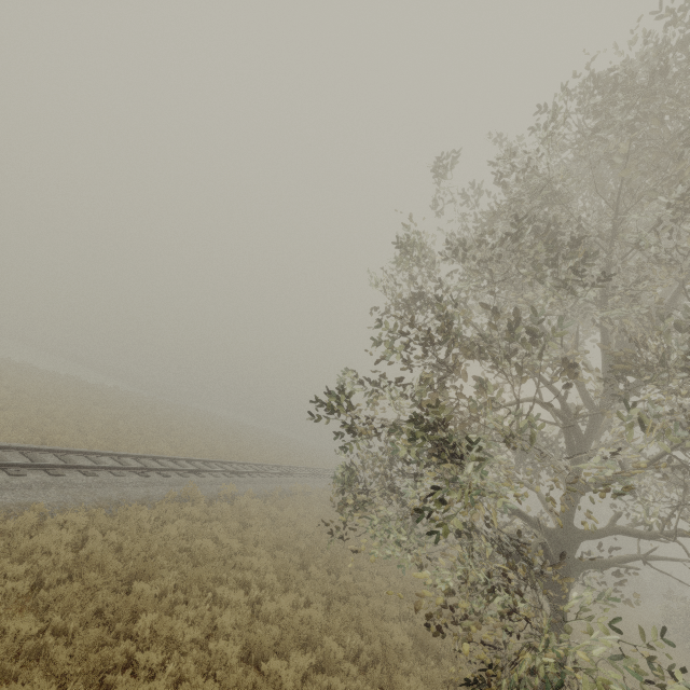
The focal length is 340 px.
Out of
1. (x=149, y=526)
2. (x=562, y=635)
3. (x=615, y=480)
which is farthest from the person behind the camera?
(x=149, y=526)

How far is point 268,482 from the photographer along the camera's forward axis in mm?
20938

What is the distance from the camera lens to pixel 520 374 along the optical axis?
7.00m

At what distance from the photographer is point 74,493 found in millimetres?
10469

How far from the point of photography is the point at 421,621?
10758mm

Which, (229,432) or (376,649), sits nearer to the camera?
(376,649)

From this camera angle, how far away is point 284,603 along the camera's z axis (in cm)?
868

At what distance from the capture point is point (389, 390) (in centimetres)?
821

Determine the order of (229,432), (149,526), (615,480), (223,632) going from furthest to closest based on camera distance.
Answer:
(229,432)
(149,526)
(615,480)
(223,632)

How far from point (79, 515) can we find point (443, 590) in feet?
32.5

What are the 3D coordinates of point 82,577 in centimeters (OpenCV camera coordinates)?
(-546, 484, 718)

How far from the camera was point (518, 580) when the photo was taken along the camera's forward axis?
272 inches

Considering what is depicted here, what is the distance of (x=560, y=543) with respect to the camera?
955cm

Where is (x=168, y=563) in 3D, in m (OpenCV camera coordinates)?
(-4.93, 6.10, 9.64)

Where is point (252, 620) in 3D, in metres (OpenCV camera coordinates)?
(-2.25, 6.71, 8.41)

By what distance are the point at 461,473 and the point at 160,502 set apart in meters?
11.0

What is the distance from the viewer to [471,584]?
24.0 feet

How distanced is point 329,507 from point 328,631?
12.2 m

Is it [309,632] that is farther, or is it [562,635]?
[309,632]

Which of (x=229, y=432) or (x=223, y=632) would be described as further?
(x=229, y=432)

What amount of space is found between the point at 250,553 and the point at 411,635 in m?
5.43

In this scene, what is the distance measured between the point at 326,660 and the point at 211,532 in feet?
19.0
